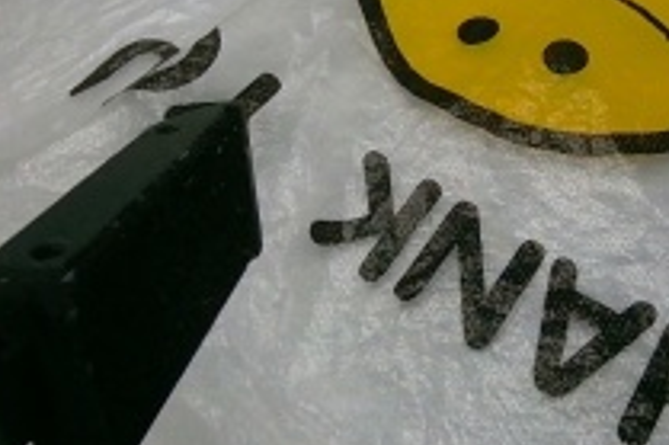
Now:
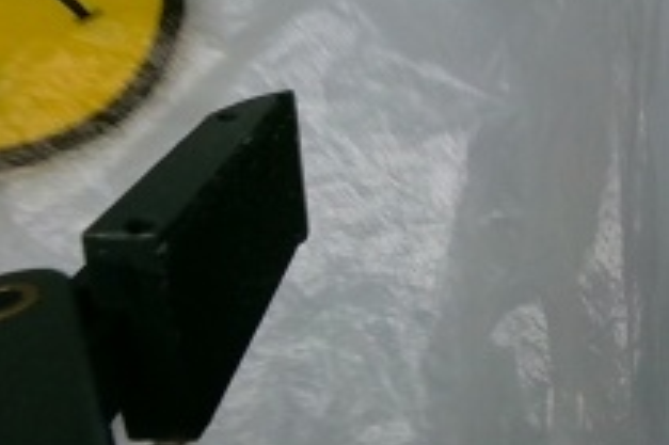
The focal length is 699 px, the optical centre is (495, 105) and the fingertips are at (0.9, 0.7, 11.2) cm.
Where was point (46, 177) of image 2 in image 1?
[658, 166]
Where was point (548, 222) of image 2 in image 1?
out of view
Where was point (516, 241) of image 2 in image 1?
out of view
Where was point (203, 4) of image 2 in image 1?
out of view
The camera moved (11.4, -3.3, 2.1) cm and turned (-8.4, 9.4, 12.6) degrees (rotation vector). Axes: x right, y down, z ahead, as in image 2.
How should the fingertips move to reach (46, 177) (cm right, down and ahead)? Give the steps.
Same point in image 1: (658, 166)
Lens distortion: small
Corrected for the turn = (658, 166) rotated by (8.4, -9.4, -12.6) degrees = (539, 40)
Disparity in x = 539 - 46 = 493 px
Pixels from centre = 539 - 495 = 44 px
Depth = (focal length * move right - pixels from centre * move ahead) / disparity = (699 * 11.4 - 44 * 2.1) / 493 = (7968.6 - 92.4) / 493 = 7876.2 / 493 = 16.0 cm
Right of the camera = (x - centre x) * depth / focal length = (46 - 495) * 16.0 / 699 = -10.3 cm
Down from the camera = (y - centre y) * depth / focal length = (177 - 105) * 16.0 / 699 = 1.6 cm
From the fingertips = (right, down, depth) - fingertips = (-10.3, 1.6, 16.0) - (0.9, 0.7, 11.2) = (-11.2, 0.9, 4.8) cm
Between the fingers? no
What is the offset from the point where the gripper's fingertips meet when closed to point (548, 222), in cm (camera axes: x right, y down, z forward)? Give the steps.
Same point in image 1: out of view, so can't triangulate
Depth ≈ 14.7 cm
Right of the camera = (x - centre x) * depth / focal length = (548 - 495) * 14.7 / 699 = 1.1 cm
Down from the camera = (y - centre y) * depth / focal length = (222 - 105) * 14.7 / 699 = 2.5 cm
From the fingertips = (right, down, depth) - fingertips = (1.1, 2.5, 14.7) - (0.9, 0.7, 11.2) = (0.2, 1.8, 3.5) cm
Between the fingers? no
